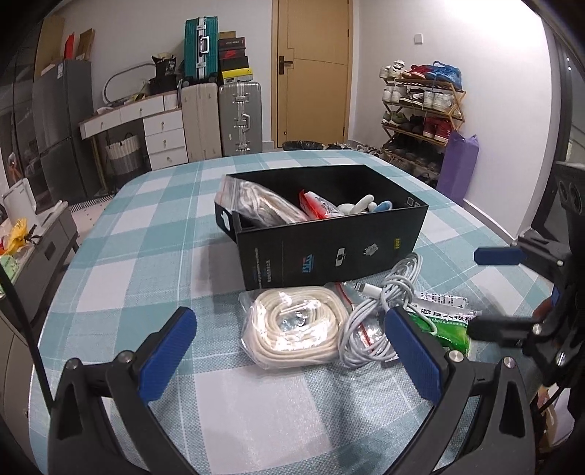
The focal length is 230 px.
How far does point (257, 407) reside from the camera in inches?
4.49

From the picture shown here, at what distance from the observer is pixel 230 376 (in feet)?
0.429

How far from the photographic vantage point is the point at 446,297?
171 millimetres

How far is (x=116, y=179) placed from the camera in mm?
1485

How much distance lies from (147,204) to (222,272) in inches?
9.51

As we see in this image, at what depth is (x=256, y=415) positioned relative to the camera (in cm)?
11.0

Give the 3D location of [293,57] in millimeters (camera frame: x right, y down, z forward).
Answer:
(15, -1904, 1718)

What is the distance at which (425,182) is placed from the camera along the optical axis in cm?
138.4

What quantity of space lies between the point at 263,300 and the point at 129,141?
2009 mm

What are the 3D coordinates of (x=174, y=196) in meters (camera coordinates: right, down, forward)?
(-0.210, -0.083, 0.357)

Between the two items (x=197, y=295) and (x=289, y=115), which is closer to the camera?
(x=197, y=295)

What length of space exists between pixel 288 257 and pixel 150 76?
6.829 ft

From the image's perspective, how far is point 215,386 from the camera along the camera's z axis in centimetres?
12.3

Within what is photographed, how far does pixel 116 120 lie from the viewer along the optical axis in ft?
3.911

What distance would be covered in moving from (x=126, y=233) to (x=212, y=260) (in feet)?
0.545

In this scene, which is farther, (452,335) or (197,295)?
(197,295)

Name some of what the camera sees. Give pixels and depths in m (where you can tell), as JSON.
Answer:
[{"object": "cream rope", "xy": [294, 327]}, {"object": "black box", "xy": [328, 251], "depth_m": 0.174}]

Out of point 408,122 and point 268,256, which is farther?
point 408,122
